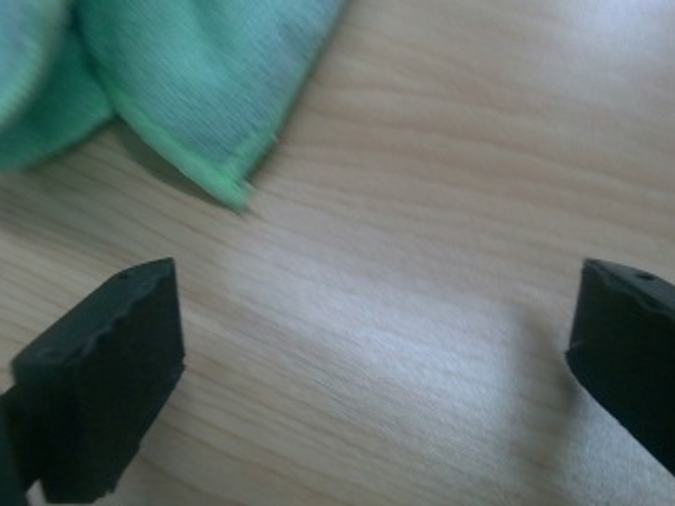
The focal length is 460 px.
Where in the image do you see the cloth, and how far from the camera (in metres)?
(152, 85), 0.120 metres

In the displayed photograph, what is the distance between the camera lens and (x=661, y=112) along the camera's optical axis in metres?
0.136

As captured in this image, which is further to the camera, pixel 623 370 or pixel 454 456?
pixel 454 456

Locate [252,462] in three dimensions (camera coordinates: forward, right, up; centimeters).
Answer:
(9.6, -1.8, -4.4)

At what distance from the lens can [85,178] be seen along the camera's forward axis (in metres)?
0.126

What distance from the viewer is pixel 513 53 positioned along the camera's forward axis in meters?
0.145

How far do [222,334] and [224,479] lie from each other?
3.1 centimetres

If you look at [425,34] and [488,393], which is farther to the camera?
[425,34]

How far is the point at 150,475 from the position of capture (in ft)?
0.315

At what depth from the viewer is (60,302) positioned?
0.111m

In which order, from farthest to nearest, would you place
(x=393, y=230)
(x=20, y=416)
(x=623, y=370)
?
(x=393, y=230)
(x=623, y=370)
(x=20, y=416)

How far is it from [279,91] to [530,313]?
0.088 m

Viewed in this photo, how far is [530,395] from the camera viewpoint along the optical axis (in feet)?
0.339

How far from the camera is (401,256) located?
0.383 ft

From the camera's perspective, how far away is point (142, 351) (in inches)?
2.85

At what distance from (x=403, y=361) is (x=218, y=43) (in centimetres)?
9.5

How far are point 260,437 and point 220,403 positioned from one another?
1.2 cm

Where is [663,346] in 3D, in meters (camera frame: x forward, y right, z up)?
(0.070, 0.050, -0.014)
